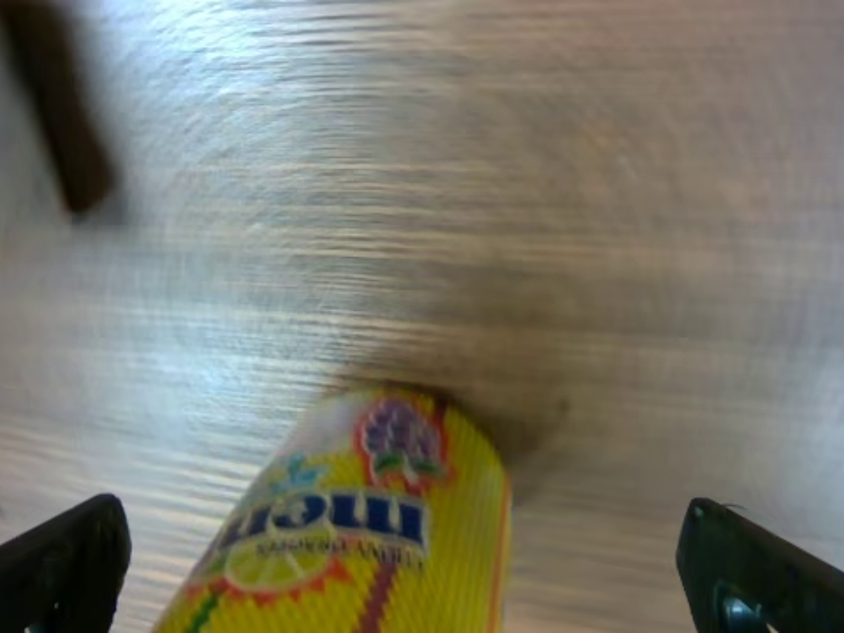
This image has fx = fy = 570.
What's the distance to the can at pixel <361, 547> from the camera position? approx. 86 mm
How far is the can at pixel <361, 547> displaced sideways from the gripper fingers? left: 6 mm
